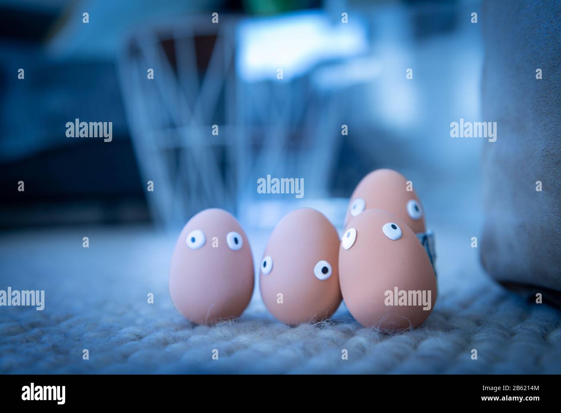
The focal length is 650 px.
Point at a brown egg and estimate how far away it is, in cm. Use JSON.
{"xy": [385, 272], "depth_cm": 29.4}
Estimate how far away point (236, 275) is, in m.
0.313
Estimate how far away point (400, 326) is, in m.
0.298
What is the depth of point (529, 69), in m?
0.308
